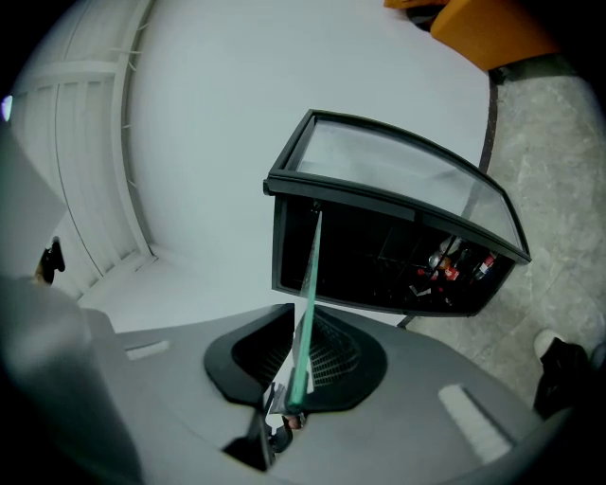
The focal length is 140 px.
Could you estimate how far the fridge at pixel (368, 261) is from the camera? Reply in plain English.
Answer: Looks like 25.7 inches.
